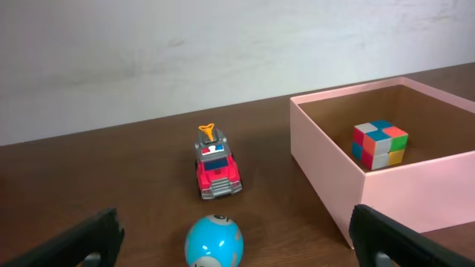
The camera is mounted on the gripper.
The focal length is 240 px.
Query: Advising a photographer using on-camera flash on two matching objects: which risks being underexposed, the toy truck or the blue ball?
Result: the toy truck
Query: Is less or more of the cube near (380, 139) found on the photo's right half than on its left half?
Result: more
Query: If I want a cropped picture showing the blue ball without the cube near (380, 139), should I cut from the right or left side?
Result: right
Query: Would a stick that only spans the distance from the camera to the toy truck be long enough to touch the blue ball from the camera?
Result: yes
